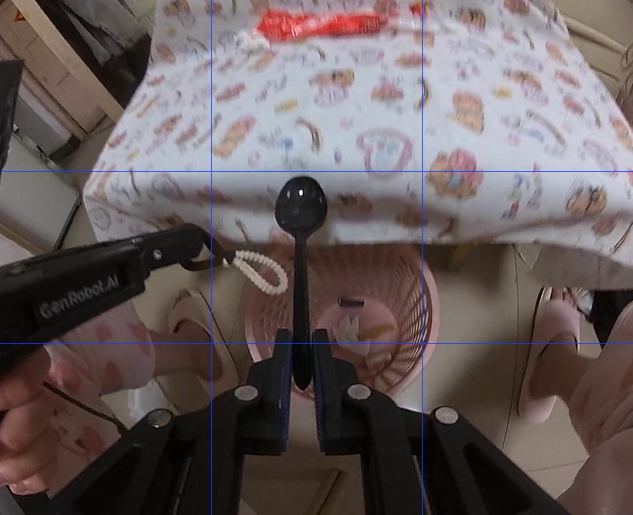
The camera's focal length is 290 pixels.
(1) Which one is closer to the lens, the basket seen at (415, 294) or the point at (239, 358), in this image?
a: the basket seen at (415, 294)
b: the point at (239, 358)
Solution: a
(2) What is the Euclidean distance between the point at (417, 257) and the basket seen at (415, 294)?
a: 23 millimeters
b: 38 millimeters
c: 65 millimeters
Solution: c
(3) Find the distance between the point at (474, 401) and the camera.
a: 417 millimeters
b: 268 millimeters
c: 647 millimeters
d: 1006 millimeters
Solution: a
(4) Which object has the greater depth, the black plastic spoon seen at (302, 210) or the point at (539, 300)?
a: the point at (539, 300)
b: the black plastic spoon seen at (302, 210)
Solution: a
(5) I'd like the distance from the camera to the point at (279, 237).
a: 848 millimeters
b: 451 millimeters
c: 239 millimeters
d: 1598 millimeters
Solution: c
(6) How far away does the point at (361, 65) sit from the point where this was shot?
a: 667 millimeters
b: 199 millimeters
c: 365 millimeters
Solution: b
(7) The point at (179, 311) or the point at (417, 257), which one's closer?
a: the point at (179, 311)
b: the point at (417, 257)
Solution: b
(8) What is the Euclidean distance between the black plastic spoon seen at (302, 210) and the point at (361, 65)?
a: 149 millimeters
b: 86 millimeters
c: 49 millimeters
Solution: a
